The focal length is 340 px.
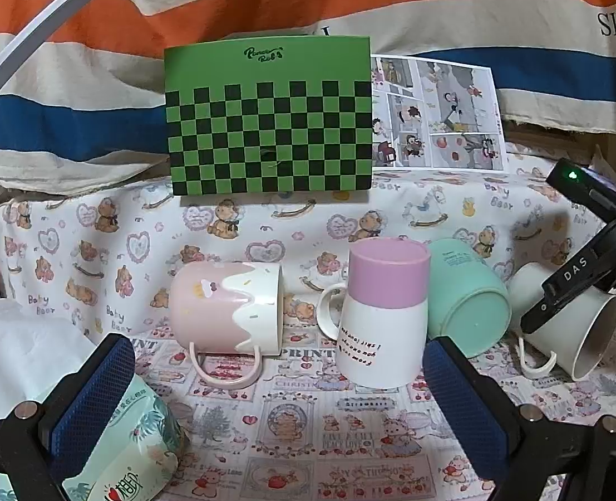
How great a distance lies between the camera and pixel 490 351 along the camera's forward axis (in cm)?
29.0

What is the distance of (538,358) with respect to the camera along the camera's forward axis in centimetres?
27.0

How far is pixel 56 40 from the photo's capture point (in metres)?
0.237

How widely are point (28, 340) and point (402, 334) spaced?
0.827 ft

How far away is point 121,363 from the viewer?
95mm

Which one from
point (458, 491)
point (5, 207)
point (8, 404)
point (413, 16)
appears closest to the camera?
point (8, 404)

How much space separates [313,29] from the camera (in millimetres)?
363

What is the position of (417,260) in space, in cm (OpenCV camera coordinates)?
(7.8, 0.7, 23.5)

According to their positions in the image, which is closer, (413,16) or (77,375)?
(77,375)

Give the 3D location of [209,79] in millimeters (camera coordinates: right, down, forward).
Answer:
(-78, -138, 245)

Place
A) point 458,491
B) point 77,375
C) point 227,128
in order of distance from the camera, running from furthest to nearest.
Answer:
point 227,128 → point 458,491 → point 77,375

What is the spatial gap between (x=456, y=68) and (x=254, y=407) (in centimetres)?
47.1

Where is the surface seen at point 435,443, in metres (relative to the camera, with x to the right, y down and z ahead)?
(0.090, 0.131, 0.196)

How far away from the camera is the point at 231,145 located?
26.8 centimetres

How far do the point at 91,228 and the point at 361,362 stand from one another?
11.62 inches

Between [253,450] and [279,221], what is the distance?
19.3 centimetres

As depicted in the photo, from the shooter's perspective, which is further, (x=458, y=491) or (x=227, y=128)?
(x=227, y=128)

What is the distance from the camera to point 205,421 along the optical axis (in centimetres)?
21.9

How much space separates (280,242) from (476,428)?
258 millimetres

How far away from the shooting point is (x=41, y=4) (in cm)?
21.0

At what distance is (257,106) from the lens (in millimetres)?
256

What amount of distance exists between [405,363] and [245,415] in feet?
0.420

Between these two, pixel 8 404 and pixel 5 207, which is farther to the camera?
pixel 5 207
